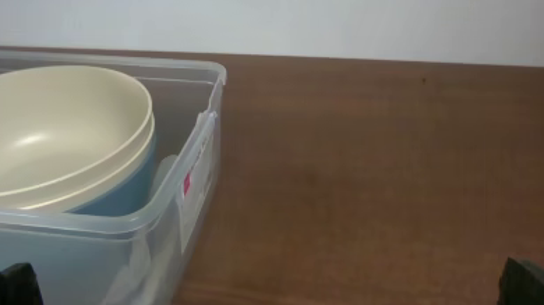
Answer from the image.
1. Advance the TCP 6.8 inches along its approach direction: would it remain short of the container located at x=109, y=262? Return a boolean.
False
2. is the container located at x=109, y=262 left of the jaws
Return a boolean.
True
